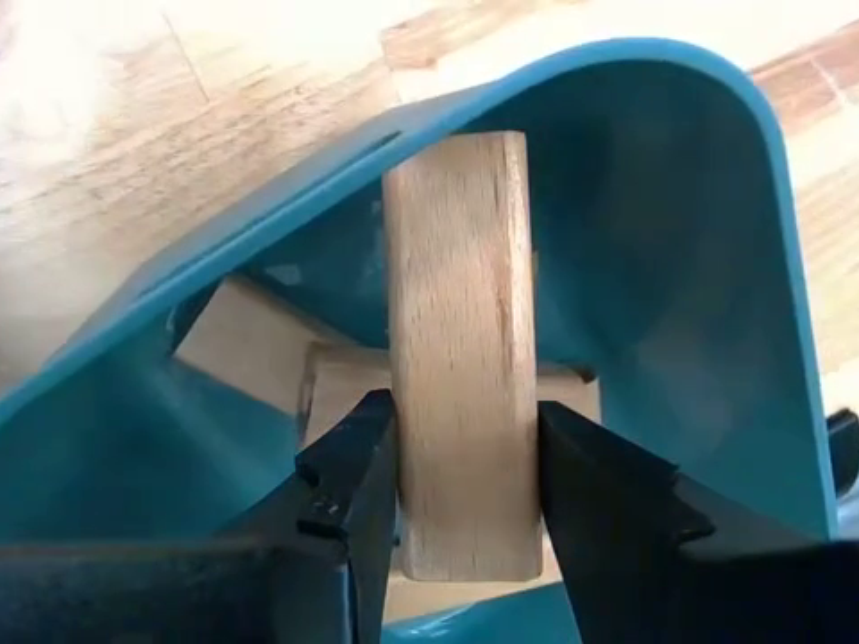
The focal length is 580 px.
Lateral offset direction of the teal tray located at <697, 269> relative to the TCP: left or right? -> right
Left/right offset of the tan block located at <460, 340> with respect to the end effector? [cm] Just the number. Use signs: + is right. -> -0.3
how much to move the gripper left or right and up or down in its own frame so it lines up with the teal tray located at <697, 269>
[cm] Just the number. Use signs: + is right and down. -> (4.8, -2.6)
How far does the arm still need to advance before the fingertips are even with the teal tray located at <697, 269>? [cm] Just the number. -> 1.9
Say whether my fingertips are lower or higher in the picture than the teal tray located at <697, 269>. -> lower
